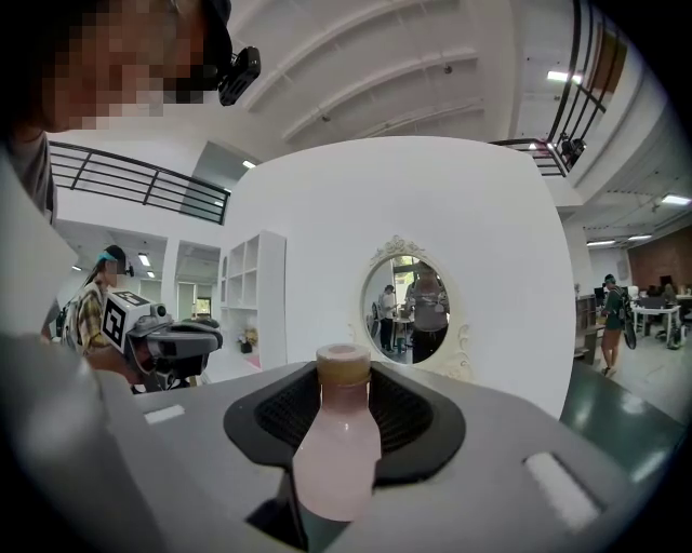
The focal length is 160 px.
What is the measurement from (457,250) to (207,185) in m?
4.49

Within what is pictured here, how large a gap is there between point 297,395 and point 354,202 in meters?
1.14

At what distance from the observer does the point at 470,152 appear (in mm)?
686

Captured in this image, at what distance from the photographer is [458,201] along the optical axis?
706 millimetres

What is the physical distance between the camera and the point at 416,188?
0.83m

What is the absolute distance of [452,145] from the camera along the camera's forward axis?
0.74 meters

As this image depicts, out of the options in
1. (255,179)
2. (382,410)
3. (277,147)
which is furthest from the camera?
(277,147)

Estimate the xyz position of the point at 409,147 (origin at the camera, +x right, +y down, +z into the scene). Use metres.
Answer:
(0.422, -0.882, 0.885)

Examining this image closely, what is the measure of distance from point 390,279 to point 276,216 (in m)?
1.38

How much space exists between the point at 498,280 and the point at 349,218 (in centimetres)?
91.6

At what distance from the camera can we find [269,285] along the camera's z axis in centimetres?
127.0

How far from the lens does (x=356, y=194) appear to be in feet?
3.43

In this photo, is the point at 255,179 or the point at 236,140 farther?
the point at 236,140

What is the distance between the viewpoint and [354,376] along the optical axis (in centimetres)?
8.4

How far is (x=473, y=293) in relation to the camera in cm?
63.8

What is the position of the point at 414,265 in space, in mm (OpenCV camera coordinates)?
(349, -67, 798)

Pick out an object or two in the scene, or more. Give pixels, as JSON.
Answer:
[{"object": "small pink bottle", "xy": [336, 448]}]

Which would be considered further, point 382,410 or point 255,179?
point 255,179
